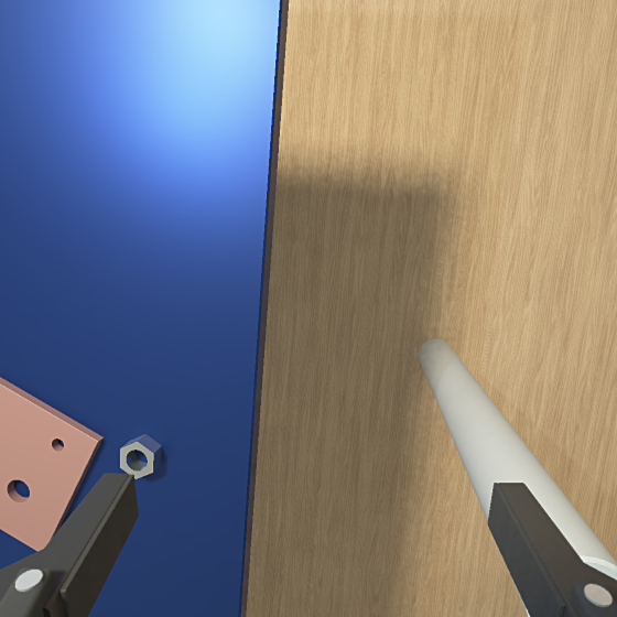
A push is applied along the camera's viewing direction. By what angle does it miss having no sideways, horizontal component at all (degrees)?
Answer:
approximately 11 degrees
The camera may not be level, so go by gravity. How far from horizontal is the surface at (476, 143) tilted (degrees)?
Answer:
approximately 0 degrees
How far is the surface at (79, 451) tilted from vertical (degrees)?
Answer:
approximately 90 degrees
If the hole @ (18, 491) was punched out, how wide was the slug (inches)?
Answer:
approximately 1.0 in
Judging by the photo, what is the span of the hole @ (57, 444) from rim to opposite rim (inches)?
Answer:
approximately 0.5 in
